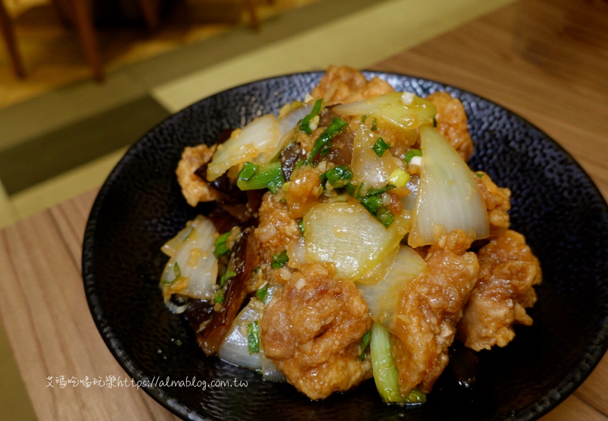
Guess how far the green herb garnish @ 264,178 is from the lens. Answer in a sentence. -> Looking through the camera, the green herb garnish @ 264,178 is about 33.2 cm away.
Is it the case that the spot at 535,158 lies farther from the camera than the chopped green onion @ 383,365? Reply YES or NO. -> YES
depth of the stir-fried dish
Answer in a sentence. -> The camera is separated from the stir-fried dish by 30.7 cm.
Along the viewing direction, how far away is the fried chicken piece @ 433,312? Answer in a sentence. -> The depth of the fried chicken piece @ 433,312 is 29.6 cm.
